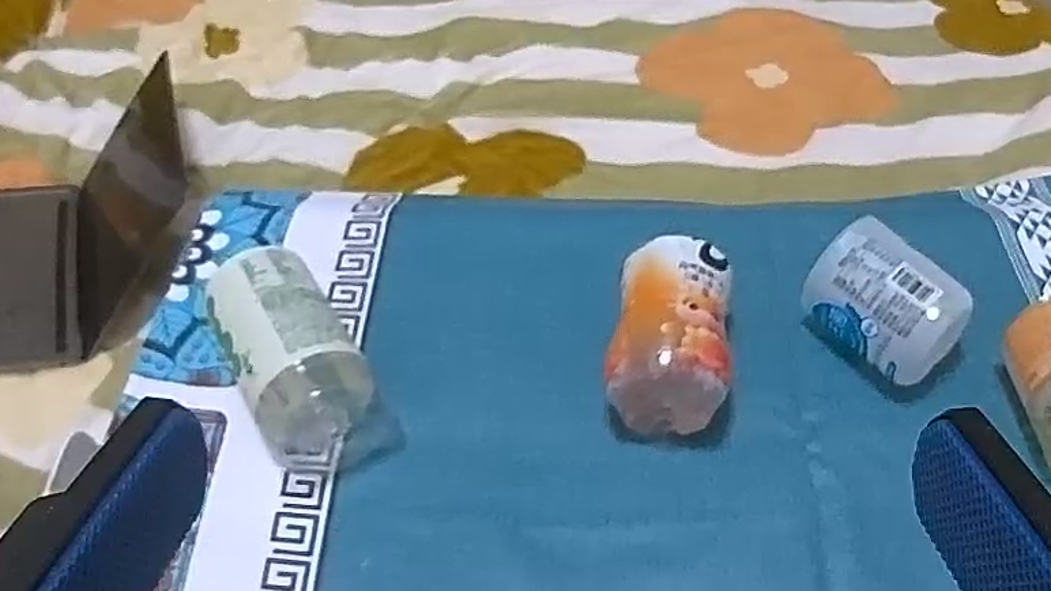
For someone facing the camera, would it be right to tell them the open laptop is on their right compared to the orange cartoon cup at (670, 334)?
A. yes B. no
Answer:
A
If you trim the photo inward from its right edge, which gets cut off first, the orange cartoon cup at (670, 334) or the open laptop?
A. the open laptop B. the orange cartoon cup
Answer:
B
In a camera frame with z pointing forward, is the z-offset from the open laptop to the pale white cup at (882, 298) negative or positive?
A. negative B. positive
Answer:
A
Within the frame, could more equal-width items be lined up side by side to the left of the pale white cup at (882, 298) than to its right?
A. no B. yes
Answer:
B
